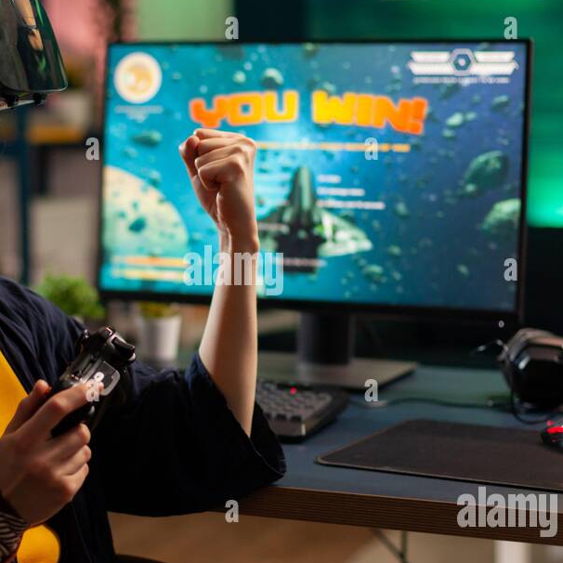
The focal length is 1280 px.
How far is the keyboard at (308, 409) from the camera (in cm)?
166.0
